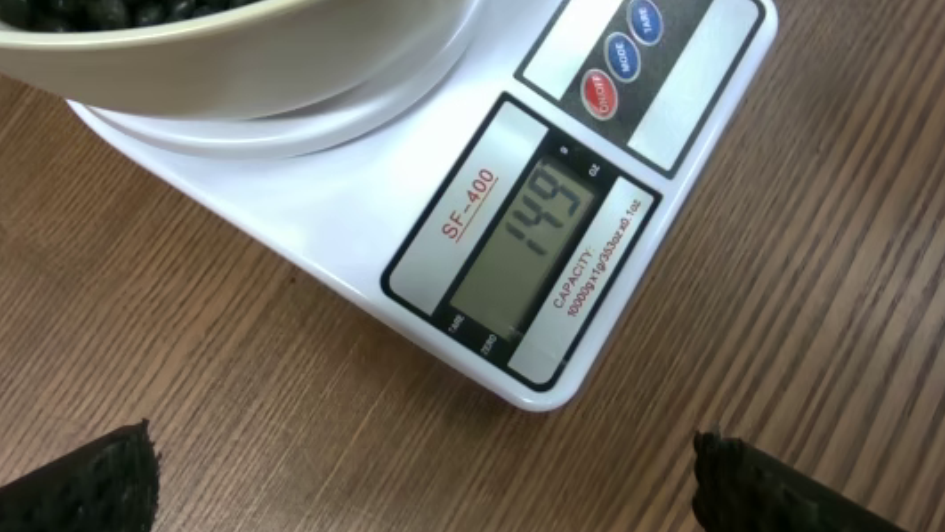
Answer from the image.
Can you tell whether the display is broader than 0.87 centimeters? True or false? true
Need to know the nearer one: the scale or the bowl. Reply in plain English. The bowl, it seems.
How long is it, the display? No need to be exact. Reply in plain English. I'd say 5 centimeters.
depth of the display
No need to be exact. Reply in plain English. The depth is 16 centimeters.
